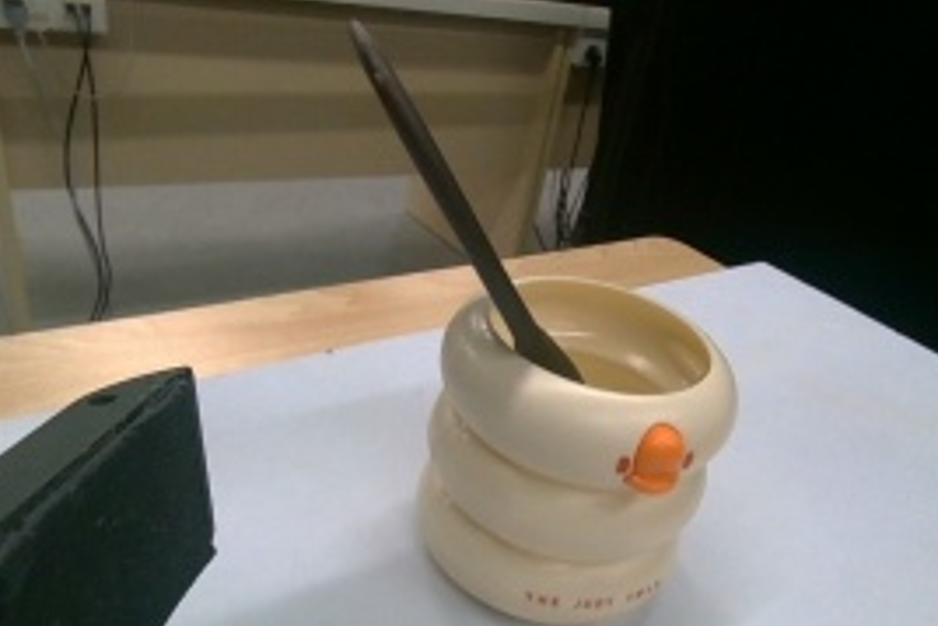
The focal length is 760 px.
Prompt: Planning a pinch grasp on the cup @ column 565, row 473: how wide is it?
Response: 0.099 m

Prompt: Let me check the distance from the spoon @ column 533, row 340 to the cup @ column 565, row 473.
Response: 0.042 m

